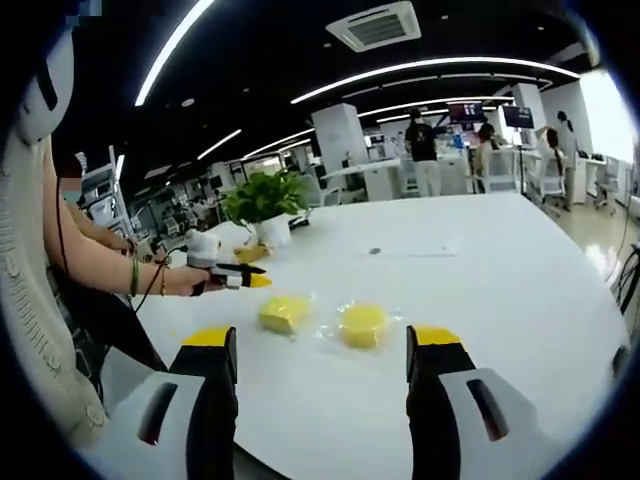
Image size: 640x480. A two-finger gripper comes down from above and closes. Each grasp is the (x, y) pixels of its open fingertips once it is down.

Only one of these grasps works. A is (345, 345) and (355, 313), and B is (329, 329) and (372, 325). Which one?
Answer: A

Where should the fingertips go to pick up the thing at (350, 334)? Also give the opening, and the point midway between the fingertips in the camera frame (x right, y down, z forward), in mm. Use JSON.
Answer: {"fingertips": [[341, 333], [389, 323]], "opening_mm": 90, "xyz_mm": [79, 167, 350]}

